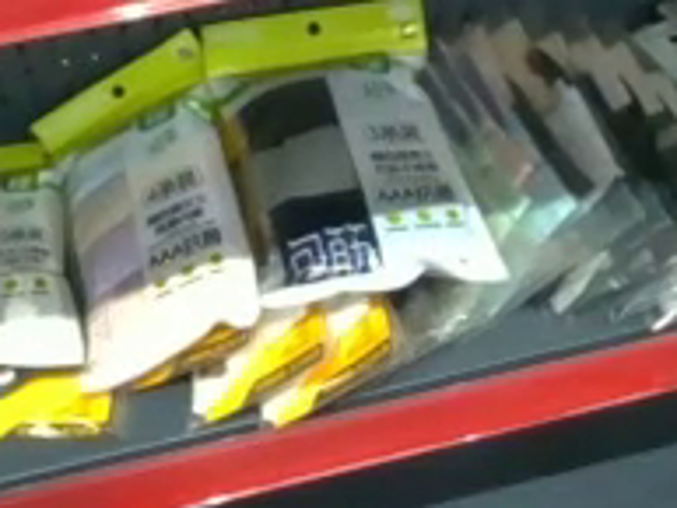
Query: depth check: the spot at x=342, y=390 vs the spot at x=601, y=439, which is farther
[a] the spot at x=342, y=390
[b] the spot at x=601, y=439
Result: [b] the spot at x=601, y=439
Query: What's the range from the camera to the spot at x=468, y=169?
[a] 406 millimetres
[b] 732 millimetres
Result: [b] 732 millimetres
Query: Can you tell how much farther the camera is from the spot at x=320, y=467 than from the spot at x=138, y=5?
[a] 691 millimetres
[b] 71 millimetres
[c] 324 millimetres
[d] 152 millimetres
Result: [c] 324 millimetres
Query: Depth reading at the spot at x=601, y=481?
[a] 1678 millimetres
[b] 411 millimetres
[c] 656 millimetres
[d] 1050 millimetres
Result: [d] 1050 millimetres
